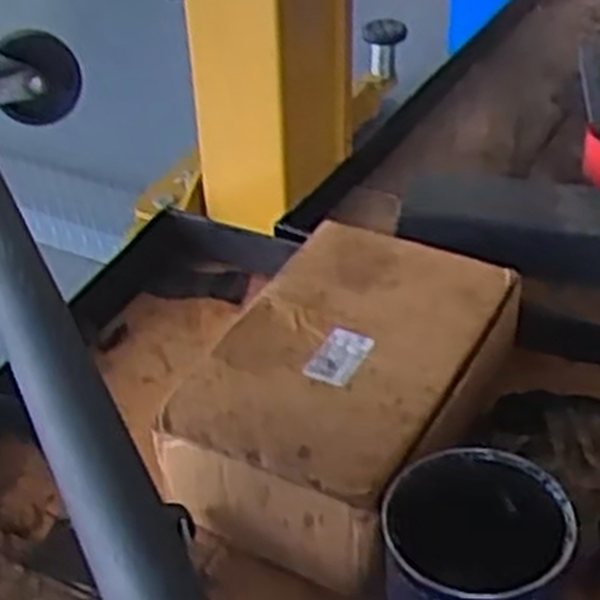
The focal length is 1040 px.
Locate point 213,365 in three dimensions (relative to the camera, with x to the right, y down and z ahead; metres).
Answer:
(-0.056, 0.043, 0.681)

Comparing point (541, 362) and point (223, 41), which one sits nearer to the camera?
point (541, 362)

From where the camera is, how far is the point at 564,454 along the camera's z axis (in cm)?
68.3

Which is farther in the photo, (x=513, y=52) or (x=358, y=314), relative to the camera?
(x=513, y=52)

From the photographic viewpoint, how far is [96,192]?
7.504 feet

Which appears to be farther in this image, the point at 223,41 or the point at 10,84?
the point at 223,41

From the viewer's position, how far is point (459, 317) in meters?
0.712

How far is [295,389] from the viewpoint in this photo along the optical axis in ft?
2.187

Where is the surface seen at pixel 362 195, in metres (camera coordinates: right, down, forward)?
(0.056, -0.094, 0.943)

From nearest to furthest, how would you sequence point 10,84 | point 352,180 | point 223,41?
1. point 10,84
2. point 352,180
3. point 223,41

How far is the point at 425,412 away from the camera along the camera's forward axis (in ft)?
2.124

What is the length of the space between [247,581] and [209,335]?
0.223 m

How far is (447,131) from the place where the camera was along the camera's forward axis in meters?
1.028

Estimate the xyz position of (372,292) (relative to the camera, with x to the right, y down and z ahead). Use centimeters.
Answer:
(5.1, -0.5, 73.2)

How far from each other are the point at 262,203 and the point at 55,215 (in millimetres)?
439

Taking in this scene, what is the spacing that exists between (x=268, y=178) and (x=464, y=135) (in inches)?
48.30

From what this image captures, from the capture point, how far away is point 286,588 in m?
0.648

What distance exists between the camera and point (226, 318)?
2.708 ft

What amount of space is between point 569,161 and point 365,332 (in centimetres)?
41.2

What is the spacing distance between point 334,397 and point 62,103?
28.8 centimetres

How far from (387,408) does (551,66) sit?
2.081ft

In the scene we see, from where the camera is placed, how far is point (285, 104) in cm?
216.0

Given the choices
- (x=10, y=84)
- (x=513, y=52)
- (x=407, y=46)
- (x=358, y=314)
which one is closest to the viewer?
(x=10, y=84)
